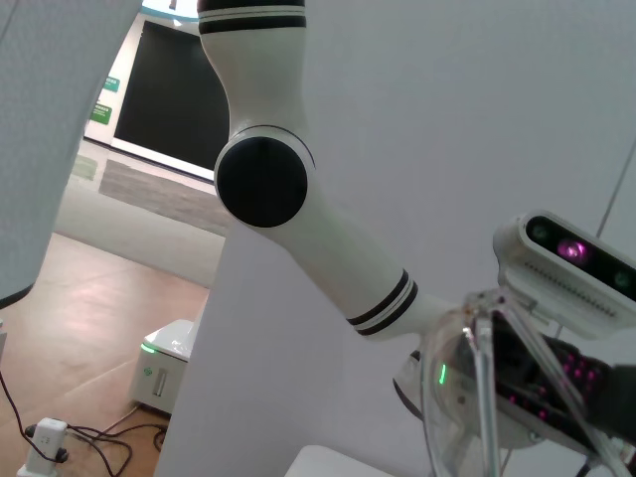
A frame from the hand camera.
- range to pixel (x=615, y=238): 64 cm
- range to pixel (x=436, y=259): 68 cm
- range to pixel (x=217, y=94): 436 cm
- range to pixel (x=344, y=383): 72 cm
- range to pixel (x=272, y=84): 40 cm
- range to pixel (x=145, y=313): 303 cm
